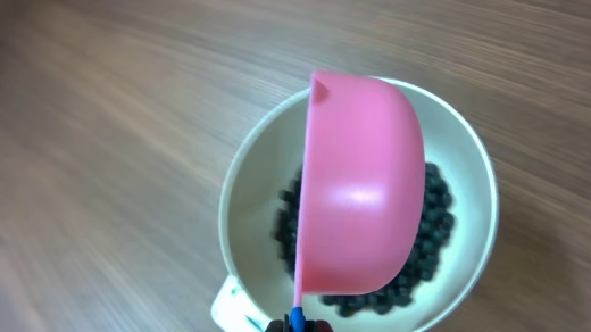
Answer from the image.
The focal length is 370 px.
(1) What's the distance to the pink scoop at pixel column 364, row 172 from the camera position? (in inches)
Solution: 3.5 in
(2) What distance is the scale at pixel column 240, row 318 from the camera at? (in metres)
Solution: 0.320 m
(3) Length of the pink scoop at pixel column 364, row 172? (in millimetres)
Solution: 59 mm
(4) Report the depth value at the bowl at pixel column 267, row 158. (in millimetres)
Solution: 271 mm
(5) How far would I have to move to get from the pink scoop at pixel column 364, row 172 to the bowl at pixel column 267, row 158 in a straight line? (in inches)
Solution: 7.4 in
